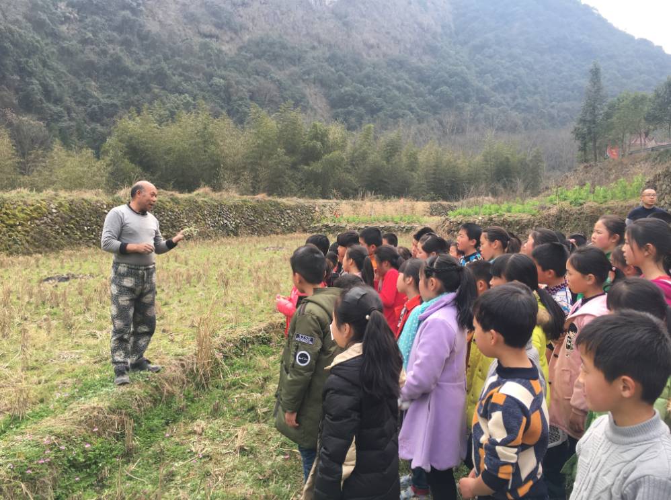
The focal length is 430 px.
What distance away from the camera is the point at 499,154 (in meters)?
30.3

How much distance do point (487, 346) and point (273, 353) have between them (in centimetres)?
319

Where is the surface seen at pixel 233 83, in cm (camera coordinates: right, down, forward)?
(-1242, -2028, 5238)

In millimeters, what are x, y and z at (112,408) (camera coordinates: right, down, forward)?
(-1572, 1122, 3031)

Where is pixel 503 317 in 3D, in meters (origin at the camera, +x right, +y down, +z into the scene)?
(0.63, 0.25, 1.61)

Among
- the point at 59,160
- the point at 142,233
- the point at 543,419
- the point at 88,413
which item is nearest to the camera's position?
the point at 543,419

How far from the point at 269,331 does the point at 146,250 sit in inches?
72.4

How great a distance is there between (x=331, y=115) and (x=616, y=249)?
6331 cm

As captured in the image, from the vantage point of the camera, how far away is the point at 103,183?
1653 cm

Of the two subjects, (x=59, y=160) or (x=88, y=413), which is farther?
(x=59, y=160)

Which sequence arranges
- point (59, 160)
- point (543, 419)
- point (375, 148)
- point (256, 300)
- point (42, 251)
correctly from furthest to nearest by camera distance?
point (375, 148), point (59, 160), point (42, 251), point (256, 300), point (543, 419)

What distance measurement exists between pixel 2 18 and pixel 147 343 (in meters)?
44.9

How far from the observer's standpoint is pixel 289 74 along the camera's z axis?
68000 millimetres

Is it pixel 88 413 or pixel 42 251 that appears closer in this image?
pixel 88 413

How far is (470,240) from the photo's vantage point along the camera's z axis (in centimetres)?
410

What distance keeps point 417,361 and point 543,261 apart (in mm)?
1231

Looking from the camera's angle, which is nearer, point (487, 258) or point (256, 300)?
point (487, 258)

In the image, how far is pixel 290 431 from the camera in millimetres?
2275

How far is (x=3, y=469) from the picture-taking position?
92.7 inches

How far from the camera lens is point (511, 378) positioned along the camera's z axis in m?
1.61

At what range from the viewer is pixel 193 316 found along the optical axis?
503 cm

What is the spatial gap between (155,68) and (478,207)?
47.1 m

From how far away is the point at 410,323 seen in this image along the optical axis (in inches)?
96.7
